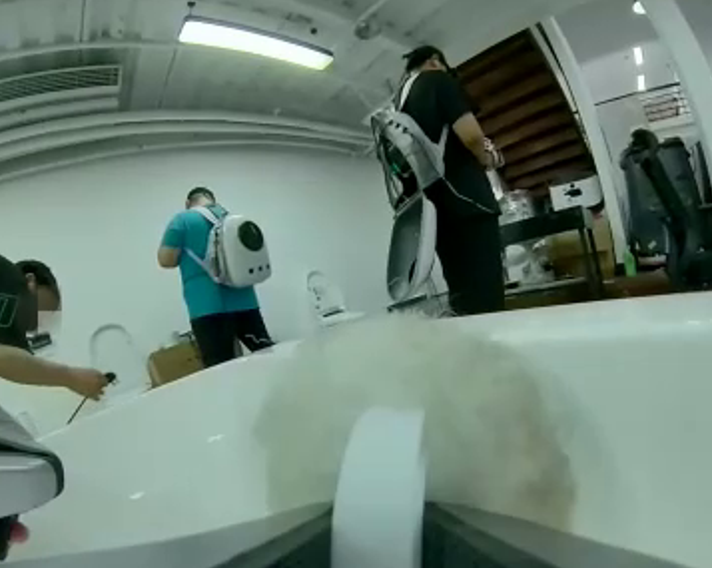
From where this photo was taken, how far away is pixel 647,210? No need to be exact.
1.8 metres
From where this photo was taken, how far away is pixel 533,212? No need to be exact.
3.0 metres
From where this photo was taken, how far away is pixel 487,96? No need to be exact.
3.0 metres
